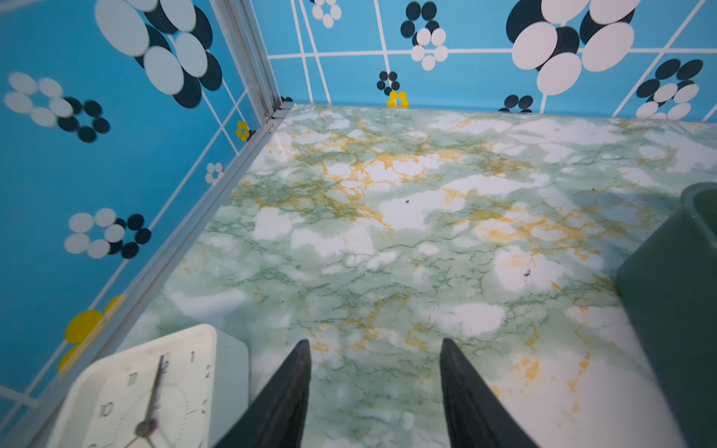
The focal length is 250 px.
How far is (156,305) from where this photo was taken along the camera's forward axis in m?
0.218

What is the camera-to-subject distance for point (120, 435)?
0.451 ft

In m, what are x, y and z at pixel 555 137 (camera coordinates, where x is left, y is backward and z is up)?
(-0.244, -0.335, 0.087)

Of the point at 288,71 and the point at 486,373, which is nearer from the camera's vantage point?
the point at 486,373

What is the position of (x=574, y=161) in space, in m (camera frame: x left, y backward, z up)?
(-0.244, -0.304, 0.052)

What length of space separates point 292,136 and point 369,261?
0.761 ft

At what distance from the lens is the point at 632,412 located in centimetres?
15.6

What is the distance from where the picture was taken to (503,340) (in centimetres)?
18.6

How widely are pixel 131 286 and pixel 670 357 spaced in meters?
0.471

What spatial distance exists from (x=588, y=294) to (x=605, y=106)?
0.339 meters

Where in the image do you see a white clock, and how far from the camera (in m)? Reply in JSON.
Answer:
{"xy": [148, 396], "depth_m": 0.148}

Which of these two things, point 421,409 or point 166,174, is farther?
point 166,174

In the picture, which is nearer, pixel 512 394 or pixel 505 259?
pixel 512 394

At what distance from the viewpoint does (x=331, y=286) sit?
22.0 centimetres

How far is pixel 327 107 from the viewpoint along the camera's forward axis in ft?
1.378

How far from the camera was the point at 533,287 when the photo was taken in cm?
21.0

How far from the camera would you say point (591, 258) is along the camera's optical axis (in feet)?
0.732

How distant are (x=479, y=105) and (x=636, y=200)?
243 mm
